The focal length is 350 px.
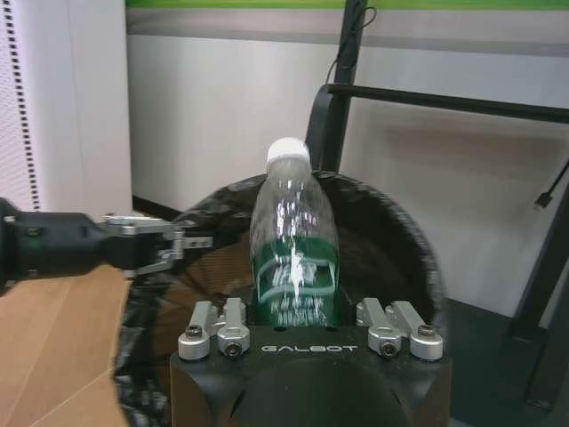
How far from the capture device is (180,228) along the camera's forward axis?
0.305 metres

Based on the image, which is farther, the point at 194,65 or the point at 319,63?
the point at 194,65

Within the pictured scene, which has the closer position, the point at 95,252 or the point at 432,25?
the point at 95,252

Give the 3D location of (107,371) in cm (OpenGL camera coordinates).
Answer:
(-35.1, -31.5, -70.4)

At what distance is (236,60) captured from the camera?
3.591 feet

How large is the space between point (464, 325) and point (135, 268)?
2.733ft

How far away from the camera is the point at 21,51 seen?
30.19 inches

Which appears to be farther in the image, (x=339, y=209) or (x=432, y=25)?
(x=432, y=25)

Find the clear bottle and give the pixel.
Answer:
(292, 245)

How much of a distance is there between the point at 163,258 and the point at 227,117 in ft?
3.214

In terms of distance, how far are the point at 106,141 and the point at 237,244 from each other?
845mm

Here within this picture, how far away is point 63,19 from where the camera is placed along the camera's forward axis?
0.812 meters

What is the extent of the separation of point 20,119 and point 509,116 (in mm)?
1030

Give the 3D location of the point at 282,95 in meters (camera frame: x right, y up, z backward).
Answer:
(0.008, 0.367, -1.053)

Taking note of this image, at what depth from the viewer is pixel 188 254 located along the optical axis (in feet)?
0.999

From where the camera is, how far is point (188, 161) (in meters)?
1.305

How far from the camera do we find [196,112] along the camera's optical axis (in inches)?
48.29

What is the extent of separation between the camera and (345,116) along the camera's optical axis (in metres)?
0.853
